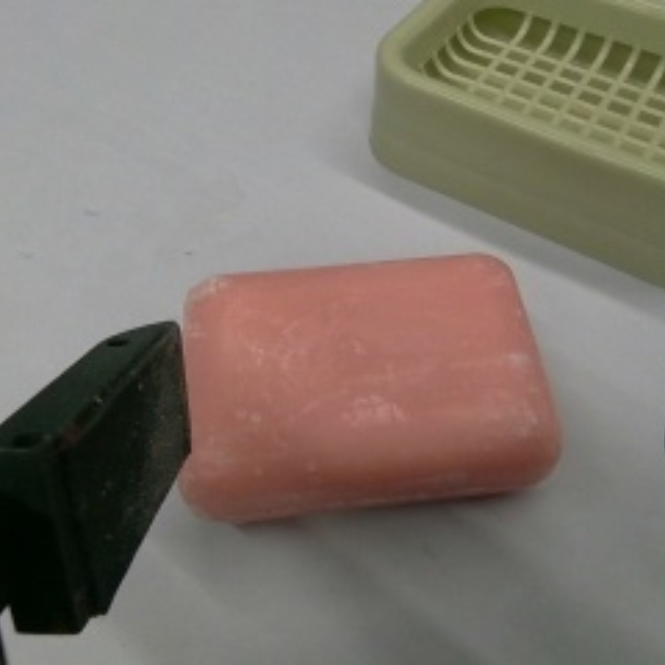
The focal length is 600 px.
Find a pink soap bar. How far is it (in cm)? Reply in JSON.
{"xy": [369, 394], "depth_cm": 12.0}
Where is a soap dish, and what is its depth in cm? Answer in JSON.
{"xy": [610, 117], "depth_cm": 18.7}
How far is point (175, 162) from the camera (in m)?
0.199
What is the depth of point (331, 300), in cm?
13.1
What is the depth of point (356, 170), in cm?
19.7
